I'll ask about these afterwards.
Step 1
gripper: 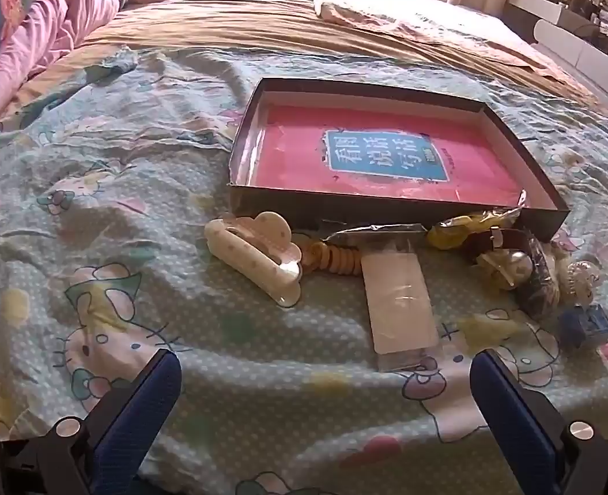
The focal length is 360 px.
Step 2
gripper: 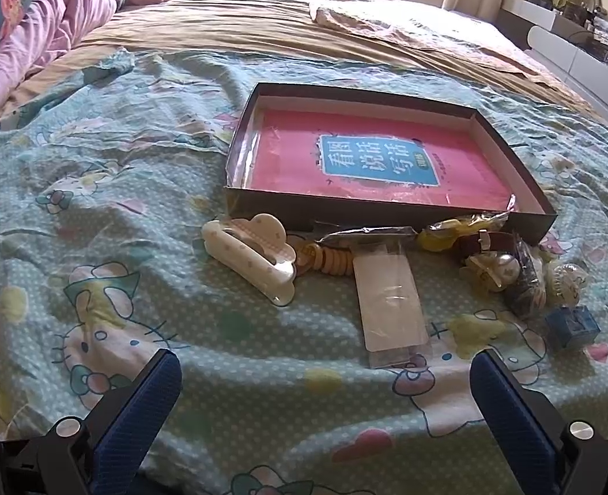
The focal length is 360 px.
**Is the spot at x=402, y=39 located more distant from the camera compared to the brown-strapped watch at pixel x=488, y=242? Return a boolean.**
True

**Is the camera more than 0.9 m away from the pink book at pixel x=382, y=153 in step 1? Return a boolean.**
False

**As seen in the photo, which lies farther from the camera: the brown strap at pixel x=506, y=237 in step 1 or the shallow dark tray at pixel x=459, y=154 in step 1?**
The shallow dark tray.

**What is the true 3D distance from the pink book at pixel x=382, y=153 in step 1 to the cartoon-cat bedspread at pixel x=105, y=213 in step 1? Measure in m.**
0.271 m.

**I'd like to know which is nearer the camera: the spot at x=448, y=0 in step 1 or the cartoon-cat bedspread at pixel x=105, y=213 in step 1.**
The cartoon-cat bedspread at pixel x=105, y=213 in step 1.

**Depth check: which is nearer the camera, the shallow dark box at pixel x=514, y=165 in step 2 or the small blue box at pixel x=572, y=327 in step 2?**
The small blue box.

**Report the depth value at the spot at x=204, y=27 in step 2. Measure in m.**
0.787 m.

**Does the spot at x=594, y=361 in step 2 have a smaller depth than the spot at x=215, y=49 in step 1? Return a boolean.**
True

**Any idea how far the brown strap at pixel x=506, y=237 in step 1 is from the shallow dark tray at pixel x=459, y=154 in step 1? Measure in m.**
0.186 m.

